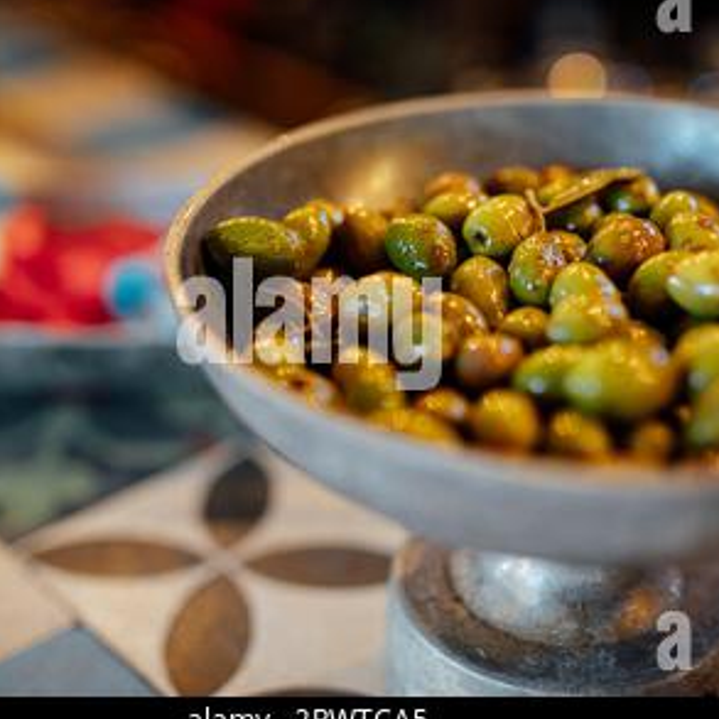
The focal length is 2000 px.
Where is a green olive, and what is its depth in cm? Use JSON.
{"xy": [622, 381], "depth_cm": 42.9}
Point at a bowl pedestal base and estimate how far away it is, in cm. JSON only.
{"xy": [560, 626], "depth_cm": 47.9}
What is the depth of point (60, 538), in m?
0.580
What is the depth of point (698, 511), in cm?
40.1
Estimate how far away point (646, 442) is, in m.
0.427
